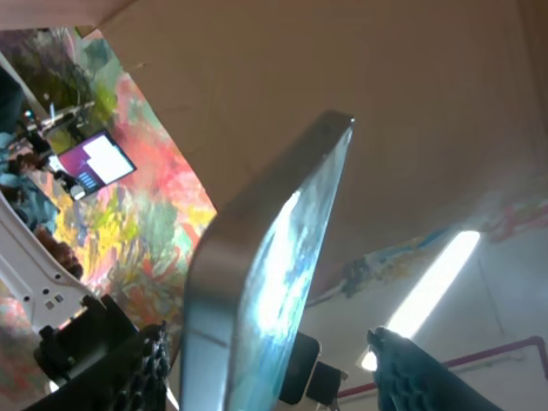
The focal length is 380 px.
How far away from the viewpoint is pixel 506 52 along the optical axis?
0.749m

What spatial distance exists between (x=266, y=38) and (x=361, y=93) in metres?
0.227

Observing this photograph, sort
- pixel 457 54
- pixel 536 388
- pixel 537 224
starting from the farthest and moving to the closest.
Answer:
pixel 537 224 → pixel 536 388 → pixel 457 54

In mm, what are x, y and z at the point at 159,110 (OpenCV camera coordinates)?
(-264, -220, 885)

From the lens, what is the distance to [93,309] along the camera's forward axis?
0.413 m

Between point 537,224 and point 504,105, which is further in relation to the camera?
point 537,224

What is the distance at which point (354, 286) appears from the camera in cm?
307.3

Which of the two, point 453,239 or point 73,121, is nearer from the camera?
point 73,121

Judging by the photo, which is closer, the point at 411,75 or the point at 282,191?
the point at 282,191

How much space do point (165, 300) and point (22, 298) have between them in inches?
119.08

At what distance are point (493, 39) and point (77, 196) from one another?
2.309 metres

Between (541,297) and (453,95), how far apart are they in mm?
2622

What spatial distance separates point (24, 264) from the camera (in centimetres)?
39.5

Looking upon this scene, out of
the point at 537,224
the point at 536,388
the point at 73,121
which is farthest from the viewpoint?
the point at 537,224

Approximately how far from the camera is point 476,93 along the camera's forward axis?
31.17 inches

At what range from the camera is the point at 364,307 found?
122.41 inches

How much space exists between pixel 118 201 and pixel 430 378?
2838mm

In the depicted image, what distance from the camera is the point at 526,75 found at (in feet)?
2.512

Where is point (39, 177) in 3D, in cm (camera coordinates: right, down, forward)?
(-128.5, -15.5, 209.5)

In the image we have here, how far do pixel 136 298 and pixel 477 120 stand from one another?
307.9cm

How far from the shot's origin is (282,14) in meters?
0.752

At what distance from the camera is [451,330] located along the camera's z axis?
111.59 inches

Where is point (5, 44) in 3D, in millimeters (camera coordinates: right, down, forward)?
(-1303, -783, 1855)
